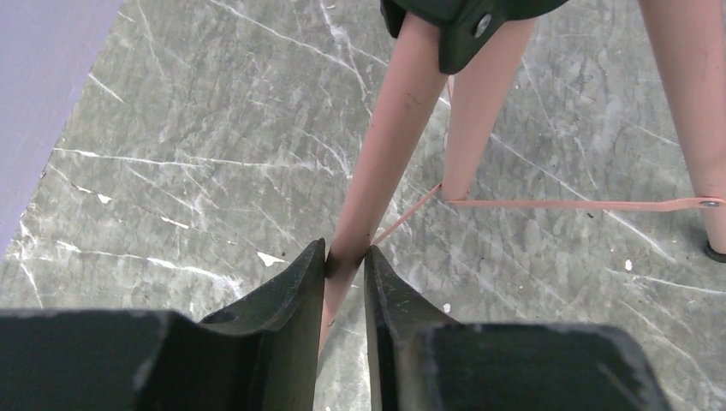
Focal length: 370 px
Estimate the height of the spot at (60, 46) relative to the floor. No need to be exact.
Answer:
3 centimetres.
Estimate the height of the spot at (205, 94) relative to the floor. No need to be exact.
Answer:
0 centimetres.
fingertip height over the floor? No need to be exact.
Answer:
17 centimetres.
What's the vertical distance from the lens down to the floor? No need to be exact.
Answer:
32 centimetres.
